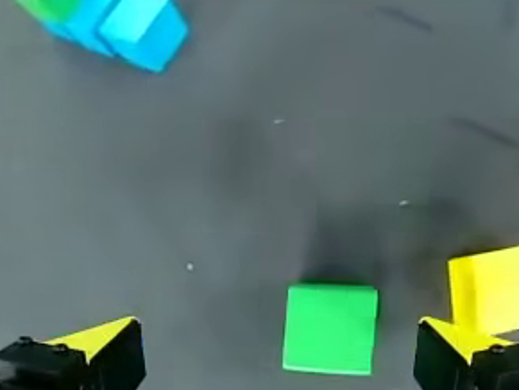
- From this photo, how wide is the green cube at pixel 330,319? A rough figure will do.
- Around 1 in
